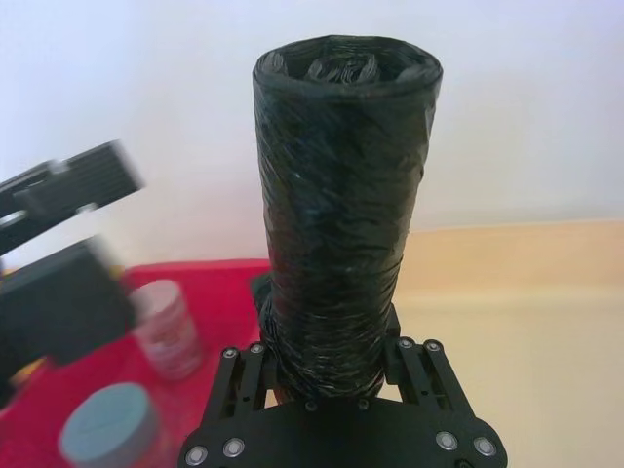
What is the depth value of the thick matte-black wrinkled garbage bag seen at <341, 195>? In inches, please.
About 3.4in.
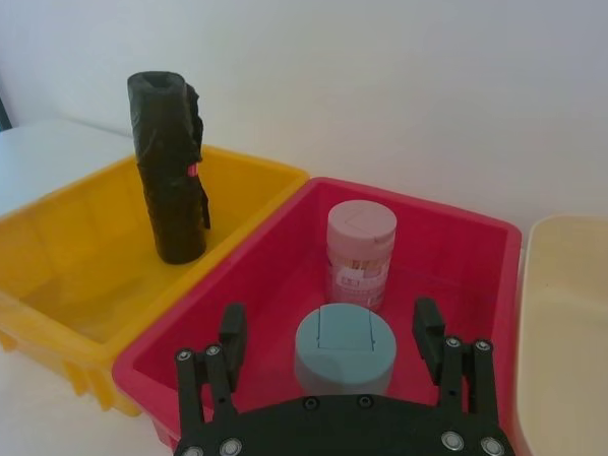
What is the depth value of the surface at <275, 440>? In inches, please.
About 4.0in.
